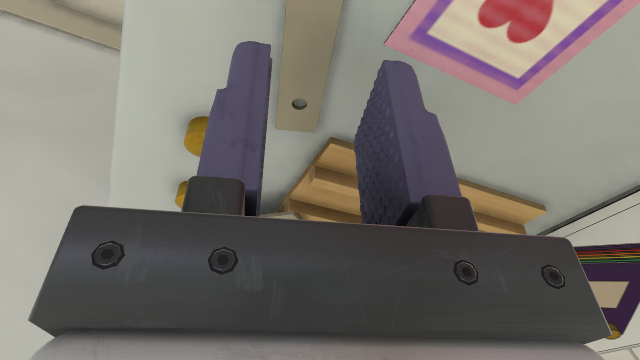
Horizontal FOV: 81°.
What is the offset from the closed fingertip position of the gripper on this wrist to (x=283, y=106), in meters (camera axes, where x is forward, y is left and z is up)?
(0.063, 0.018, 0.009)

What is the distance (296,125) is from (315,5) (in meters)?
0.068

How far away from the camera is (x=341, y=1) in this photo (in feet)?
0.483

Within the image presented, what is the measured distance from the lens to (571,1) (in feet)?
0.496

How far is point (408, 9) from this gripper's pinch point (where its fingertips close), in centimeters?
6.0

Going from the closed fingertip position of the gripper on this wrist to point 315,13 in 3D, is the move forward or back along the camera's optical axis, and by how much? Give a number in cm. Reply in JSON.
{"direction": "forward", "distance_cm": 2.3}

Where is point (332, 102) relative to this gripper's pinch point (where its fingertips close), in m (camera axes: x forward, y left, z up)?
(0.065, -0.007, 0.012)

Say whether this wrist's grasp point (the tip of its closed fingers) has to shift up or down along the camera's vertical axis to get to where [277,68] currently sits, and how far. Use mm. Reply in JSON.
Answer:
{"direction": "up", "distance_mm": 24}

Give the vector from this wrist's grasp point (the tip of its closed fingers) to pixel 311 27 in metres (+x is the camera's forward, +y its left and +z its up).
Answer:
(0.027, 0.003, 0.035)

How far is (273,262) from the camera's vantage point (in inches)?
2.51

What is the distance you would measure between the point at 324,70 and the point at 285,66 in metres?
0.018

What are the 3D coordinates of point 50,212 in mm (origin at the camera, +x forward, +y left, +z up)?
(709, 505, -61)

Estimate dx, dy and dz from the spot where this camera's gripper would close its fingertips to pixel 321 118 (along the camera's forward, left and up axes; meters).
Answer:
(0.075, -0.001, 0.005)

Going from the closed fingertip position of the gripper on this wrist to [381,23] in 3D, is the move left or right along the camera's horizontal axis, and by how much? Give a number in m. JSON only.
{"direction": "right", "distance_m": 0.026}

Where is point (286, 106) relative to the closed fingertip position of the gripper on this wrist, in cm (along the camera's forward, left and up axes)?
(6.3, 1.6, 0.9)

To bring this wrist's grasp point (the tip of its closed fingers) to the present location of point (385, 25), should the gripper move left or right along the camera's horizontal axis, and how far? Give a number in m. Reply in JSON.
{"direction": "right", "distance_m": 0.028}

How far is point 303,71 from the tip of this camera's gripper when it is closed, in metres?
0.051

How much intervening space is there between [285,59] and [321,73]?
1.8 cm

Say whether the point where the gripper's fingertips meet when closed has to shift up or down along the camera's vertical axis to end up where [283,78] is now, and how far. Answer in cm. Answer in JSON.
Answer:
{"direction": "up", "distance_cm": 2.0}

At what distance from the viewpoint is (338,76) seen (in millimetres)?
180
